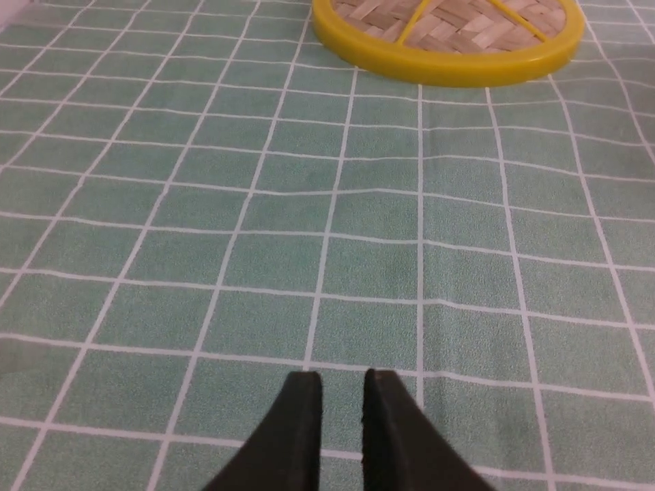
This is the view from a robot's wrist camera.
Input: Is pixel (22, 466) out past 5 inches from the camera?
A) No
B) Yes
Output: B
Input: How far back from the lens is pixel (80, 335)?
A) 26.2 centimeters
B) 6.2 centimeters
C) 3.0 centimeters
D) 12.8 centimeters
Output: A
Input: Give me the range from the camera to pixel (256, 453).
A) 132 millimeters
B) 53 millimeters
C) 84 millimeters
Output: C
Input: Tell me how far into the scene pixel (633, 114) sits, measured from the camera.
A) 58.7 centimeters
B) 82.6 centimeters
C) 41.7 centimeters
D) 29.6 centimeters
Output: C
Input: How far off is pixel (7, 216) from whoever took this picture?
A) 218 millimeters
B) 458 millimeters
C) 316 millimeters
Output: C
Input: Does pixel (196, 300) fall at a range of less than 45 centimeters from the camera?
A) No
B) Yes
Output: B
